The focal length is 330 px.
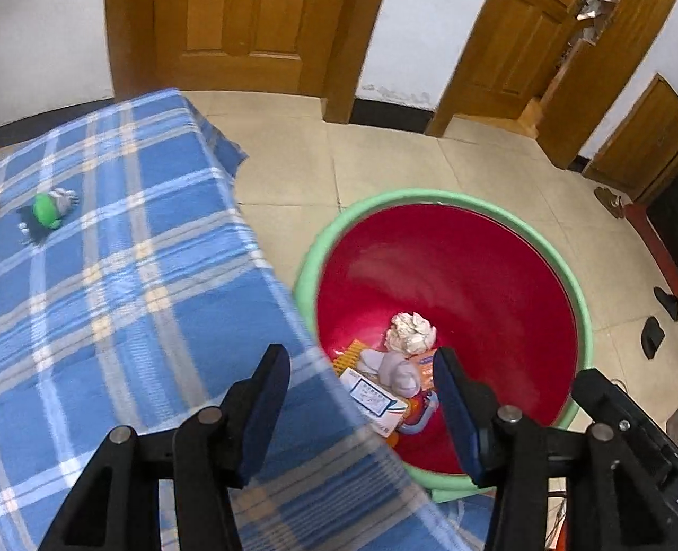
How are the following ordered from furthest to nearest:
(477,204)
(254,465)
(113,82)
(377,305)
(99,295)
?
1. (113,82)
2. (377,305)
3. (477,204)
4. (99,295)
5. (254,465)

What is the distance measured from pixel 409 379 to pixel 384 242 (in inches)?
7.11

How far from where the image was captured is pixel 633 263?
1.208m

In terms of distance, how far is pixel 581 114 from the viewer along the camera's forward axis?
1.262m

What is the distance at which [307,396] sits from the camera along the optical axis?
0.486 ft

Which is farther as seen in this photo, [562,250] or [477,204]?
[562,250]

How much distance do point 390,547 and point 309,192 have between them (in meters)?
0.978

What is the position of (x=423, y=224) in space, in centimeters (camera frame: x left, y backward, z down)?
(-7.8, -29.3, -4.8)

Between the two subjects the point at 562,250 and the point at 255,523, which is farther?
the point at 562,250

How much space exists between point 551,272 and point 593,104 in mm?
1742

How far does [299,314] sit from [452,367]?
0.095 meters

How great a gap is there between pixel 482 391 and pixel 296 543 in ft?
0.358

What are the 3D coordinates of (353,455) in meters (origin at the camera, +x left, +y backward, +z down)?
(-0.006, -0.136, 0.084)

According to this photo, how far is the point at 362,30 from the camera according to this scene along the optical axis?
87.9 cm

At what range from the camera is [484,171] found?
1268mm

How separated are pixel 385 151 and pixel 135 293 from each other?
3.855ft

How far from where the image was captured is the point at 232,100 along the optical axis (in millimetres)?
1199

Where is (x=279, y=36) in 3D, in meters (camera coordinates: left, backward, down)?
(0.264, -1.046, -0.961)

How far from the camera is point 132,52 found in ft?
2.702

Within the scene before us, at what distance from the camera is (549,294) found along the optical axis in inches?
10.16

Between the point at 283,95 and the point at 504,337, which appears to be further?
the point at 283,95

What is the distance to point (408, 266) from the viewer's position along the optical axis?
349 mm

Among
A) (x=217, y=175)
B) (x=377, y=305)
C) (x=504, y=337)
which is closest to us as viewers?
(x=217, y=175)
